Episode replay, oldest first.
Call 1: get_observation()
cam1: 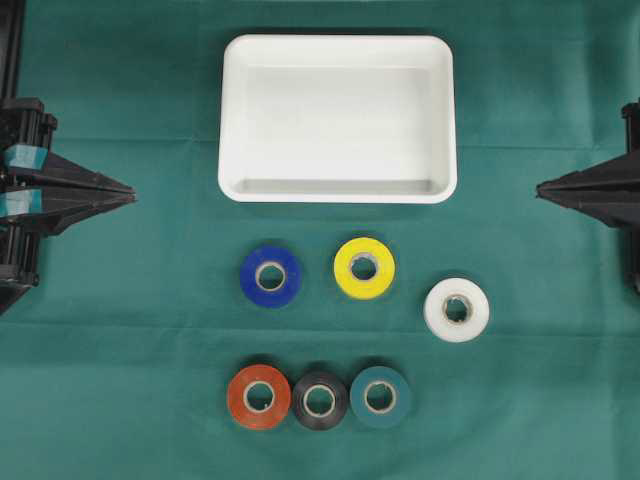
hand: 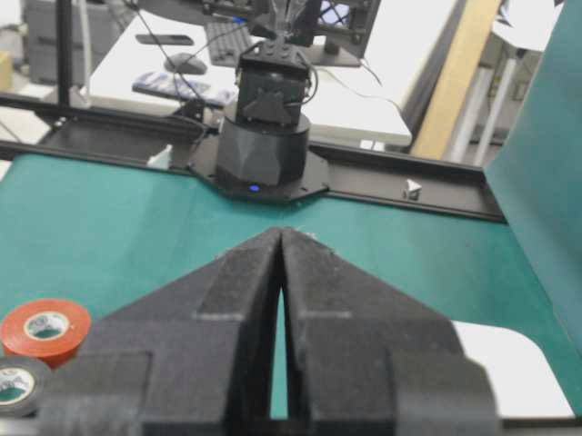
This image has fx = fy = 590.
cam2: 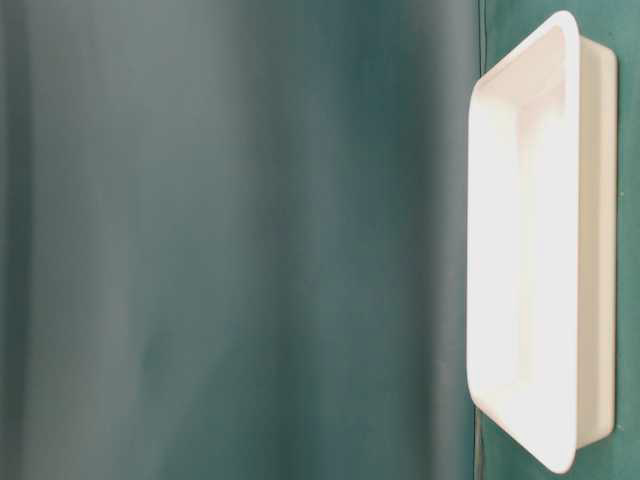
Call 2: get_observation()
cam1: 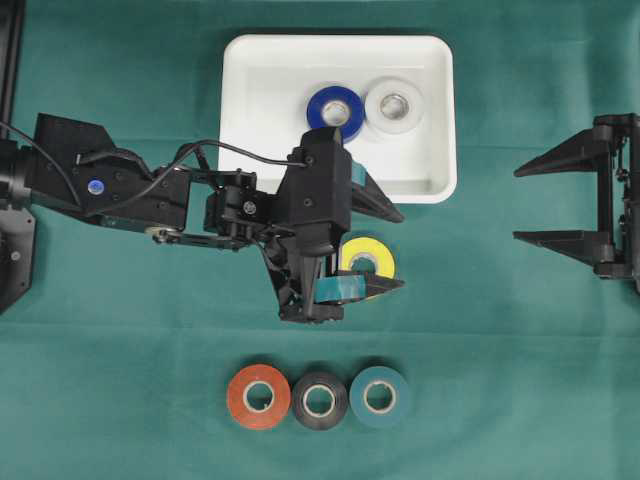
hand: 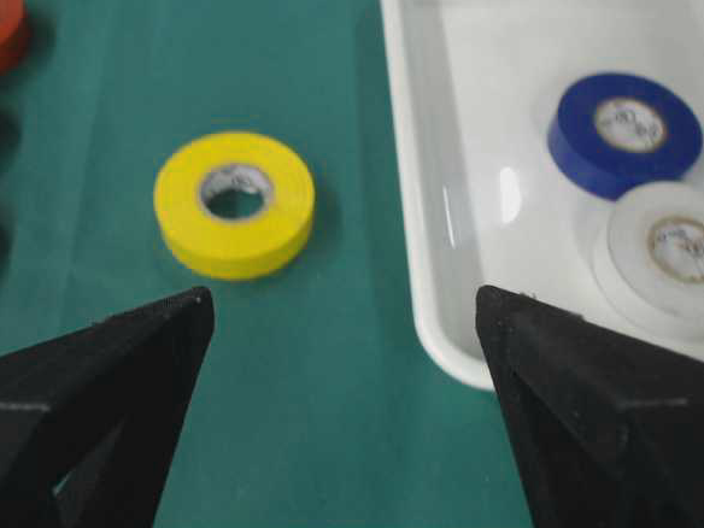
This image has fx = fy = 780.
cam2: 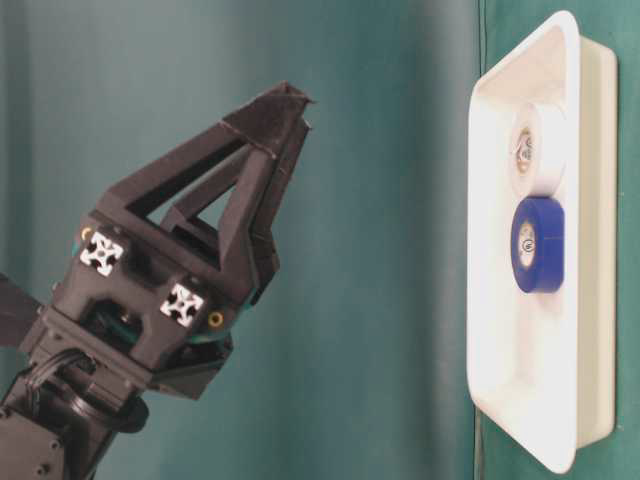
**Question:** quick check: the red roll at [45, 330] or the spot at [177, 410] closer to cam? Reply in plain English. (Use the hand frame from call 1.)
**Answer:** Depth-wise, of the red roll at [45, 330] and the spot at [177, 410], the nearer is the spot at [177, 410].

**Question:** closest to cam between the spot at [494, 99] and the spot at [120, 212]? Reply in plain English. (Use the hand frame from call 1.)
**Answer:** Of the spot at [494, 99] and the spot at [120, 212], the shallower in depth is the spot at [120, 212].

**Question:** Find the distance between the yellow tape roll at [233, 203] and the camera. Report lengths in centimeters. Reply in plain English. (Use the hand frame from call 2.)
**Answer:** From the lens, the yellow tape roll at [233, 203] is about 37.5 centimeters away.

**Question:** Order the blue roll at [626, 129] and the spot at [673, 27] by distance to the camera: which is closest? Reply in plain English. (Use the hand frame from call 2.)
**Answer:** Out of the blue roll at [626, 129] and the spot at [673, 27], closest to the camera is the blue roll at [626, 129].

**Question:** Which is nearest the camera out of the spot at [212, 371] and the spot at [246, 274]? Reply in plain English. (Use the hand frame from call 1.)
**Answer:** Out of the spot at [212, 371] and the spot at [246, 274], closest to the camera is the spot at [212, 371].

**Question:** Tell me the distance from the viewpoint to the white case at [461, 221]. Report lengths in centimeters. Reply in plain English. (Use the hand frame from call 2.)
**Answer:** Measured from the camera, the white case at [461, 221] is 37.9 centimeters away.

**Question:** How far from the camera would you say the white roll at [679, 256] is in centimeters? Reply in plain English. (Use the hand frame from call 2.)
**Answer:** The camera's distance to the white roll at [679, 256] comes out to 35.7 centimeters.

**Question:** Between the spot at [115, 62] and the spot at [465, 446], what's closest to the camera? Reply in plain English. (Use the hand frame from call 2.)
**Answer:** Depth-wise, of the spot at [115, 62] and the spot at [465, 446], the nearer is the spot at [465, 446].

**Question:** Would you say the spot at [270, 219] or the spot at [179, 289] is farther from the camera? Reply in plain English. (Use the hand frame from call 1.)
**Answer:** As for the spot at [270, 219] and the spot at [179, 289], the farther away is the spot at [270, 219].

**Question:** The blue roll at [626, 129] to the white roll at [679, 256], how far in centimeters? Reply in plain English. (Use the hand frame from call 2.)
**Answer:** In the real scene, the blue roll at [626, 129] and the white roll at [679, 256] are separated by 7.6 centimeters, point to point.

